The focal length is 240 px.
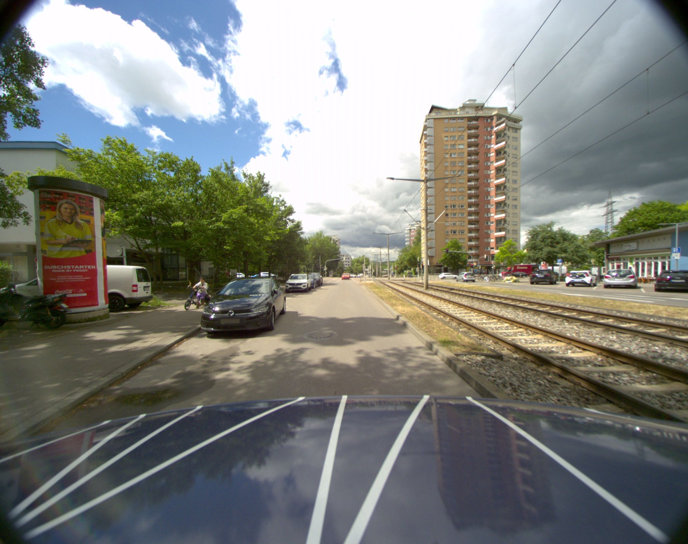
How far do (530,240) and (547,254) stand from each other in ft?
10.9

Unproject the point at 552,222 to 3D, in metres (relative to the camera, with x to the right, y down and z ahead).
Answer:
(32.11, -7.98, 37.43)

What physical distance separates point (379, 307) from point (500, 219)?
8595 cm

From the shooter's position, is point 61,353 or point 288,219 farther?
point 288,219

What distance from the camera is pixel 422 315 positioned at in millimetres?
8116

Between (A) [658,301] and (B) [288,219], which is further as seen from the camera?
(B) [288,219]

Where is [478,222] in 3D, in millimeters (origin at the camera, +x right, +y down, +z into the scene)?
(43757, -17017, 79611)

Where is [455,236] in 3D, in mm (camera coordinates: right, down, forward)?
(35703, -12495, 78500)

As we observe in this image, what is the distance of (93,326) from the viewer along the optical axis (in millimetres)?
7315

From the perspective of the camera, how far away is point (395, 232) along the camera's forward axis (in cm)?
5056

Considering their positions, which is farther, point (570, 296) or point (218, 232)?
point (218, 232)

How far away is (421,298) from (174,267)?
26580 mm

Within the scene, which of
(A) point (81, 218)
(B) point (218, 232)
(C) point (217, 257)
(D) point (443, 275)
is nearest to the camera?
(A) point (81, 218)

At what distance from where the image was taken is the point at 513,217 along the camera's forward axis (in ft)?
261

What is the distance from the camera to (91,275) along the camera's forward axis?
289 inches

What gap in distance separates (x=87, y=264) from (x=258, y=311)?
5857mm

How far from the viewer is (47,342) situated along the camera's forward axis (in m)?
5.65

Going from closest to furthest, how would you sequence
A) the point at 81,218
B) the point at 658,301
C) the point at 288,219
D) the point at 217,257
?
the point at 81,218 < the point at 658,301 < the point at 217,257 < the point at 288,219

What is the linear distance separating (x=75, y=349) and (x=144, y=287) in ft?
19.6

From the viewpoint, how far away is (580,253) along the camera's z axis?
34.4 metres

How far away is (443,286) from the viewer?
80.3ft

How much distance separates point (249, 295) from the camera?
7.92 m

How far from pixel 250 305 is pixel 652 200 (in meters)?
71.0
